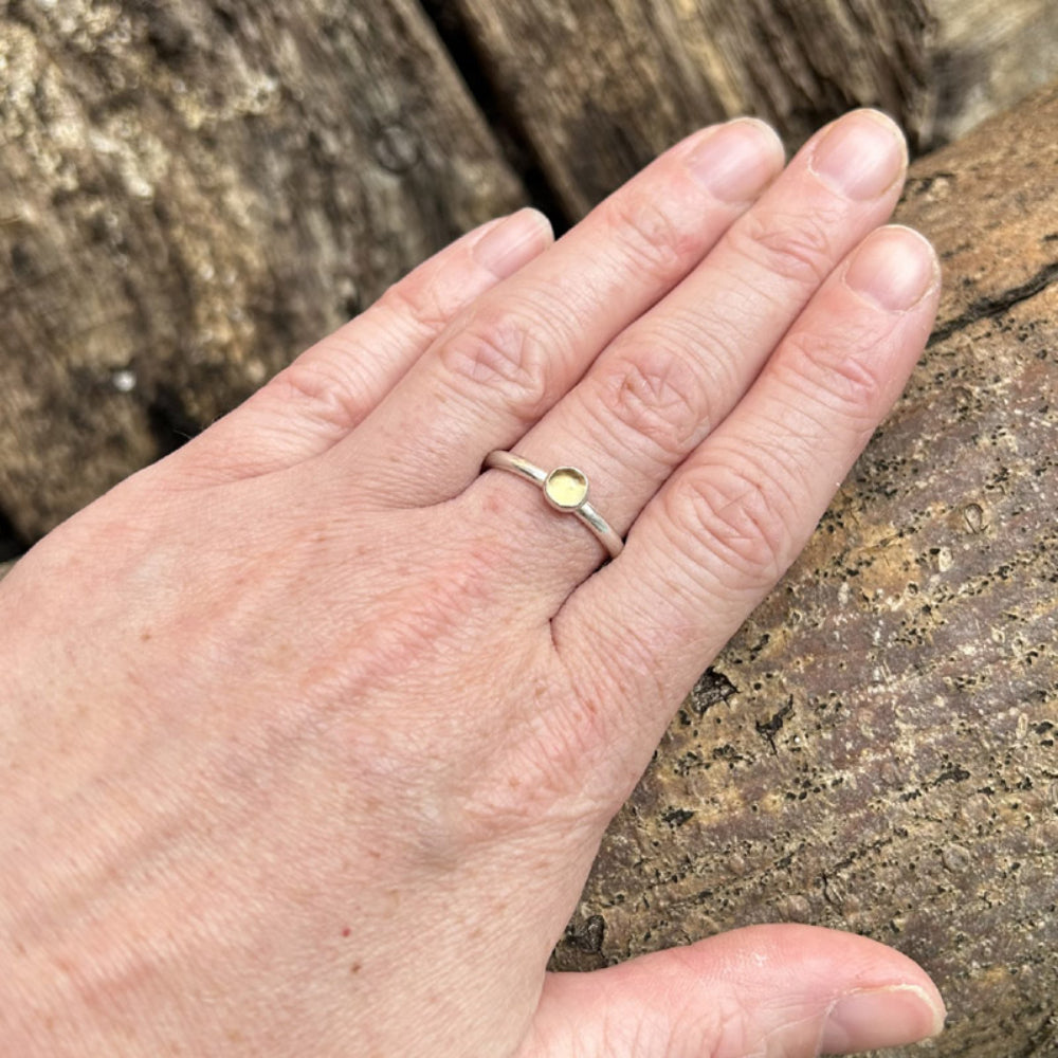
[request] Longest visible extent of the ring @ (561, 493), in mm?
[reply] 20 millimeters.
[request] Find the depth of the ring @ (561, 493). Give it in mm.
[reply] 206 millimeters.
